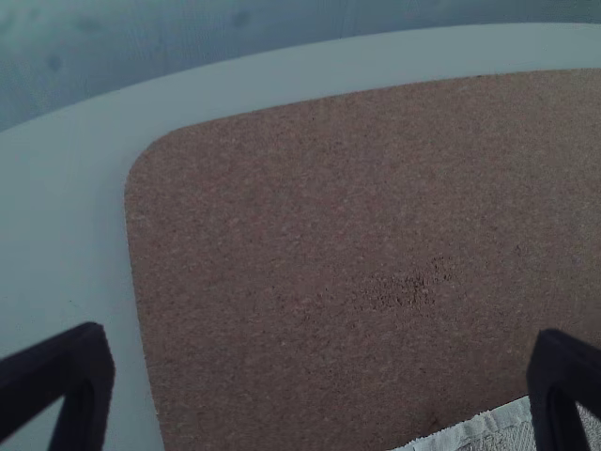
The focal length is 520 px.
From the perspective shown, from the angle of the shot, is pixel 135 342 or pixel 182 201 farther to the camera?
pixel 182 201

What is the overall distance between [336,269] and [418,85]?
127mm

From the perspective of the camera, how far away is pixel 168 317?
9.17 inches

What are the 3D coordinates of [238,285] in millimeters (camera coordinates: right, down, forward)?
(-40, 24, 241)

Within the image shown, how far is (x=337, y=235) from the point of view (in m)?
0.252

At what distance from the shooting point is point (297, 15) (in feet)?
2.021

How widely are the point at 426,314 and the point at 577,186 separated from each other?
0.125 m

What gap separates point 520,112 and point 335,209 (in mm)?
136

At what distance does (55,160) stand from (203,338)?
147mm

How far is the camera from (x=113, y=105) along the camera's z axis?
287 mm

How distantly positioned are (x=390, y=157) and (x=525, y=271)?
94 mm

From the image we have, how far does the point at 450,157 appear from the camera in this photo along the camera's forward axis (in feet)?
0.899

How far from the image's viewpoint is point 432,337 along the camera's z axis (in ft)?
0.763

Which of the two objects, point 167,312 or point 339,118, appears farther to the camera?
point 339,118

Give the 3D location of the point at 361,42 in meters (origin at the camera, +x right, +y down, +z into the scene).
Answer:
(0.024, -0.123, 0.312)

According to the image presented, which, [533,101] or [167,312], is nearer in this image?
[167,312]

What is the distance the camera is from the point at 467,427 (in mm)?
207

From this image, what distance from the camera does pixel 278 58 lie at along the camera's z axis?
304 millimetres

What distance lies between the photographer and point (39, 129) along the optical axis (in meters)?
0.281

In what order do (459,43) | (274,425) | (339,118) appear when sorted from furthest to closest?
1. (459,43)
2. (339,118)
3. (274,425)

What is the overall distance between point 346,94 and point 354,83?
0.013 metres

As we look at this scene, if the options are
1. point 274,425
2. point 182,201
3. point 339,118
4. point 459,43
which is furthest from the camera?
point 459,43

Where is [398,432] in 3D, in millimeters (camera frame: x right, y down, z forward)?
(33, 88, 214)
